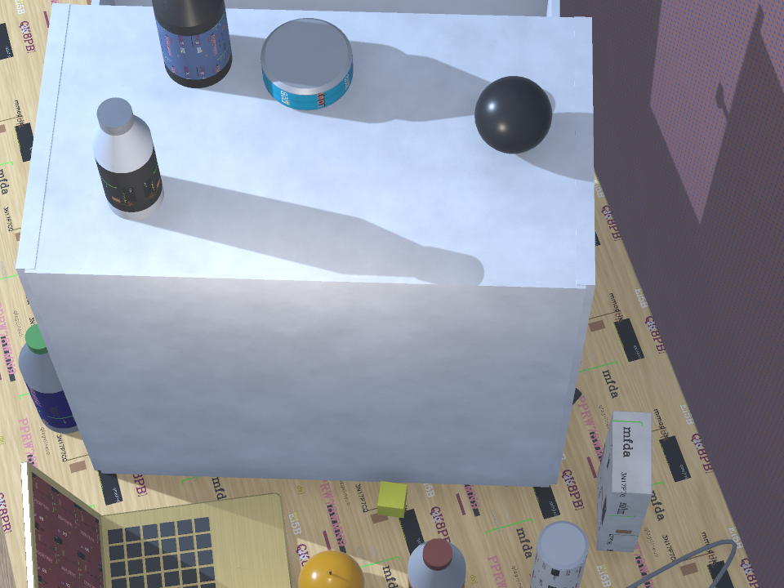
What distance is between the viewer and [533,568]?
6.692 feet

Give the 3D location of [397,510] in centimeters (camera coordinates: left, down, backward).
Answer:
(-0.6, 23.6, -211.5)

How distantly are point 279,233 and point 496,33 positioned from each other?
29.3cm

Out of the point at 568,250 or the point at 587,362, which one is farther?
the point at 587,362

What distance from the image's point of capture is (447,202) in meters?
1.753

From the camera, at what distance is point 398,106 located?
70.86 inches

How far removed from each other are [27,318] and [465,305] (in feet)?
2.292

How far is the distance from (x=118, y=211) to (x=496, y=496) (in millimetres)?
621

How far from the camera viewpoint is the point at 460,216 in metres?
1.747

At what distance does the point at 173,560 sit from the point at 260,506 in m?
0.112

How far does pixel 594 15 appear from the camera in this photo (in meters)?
2.632

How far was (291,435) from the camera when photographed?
2043 mm

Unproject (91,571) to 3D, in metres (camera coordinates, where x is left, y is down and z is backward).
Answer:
(0.320, 0.295, -2.057)

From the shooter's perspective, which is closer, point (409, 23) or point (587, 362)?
point (409, 23)

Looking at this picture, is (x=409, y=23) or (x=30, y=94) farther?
(x=30, y=94)

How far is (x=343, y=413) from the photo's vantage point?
6.512 feet

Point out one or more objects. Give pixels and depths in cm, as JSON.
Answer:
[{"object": "ball", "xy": [513, 114], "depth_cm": 171.8}, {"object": "bottle", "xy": [126, 161], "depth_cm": 165.8}]

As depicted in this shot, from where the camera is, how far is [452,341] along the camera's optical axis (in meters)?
1.822
